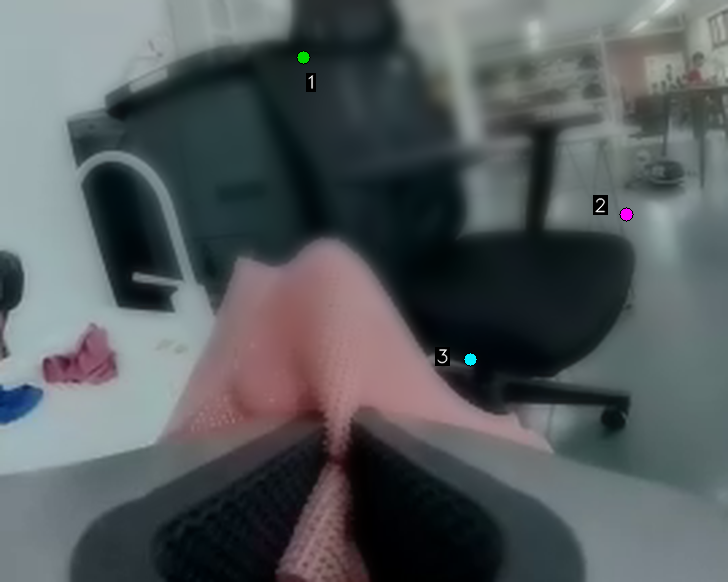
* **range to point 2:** 225.7 cm
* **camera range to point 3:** 61.6 cm
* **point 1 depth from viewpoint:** 78.0 cm
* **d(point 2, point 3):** 226.6 cm
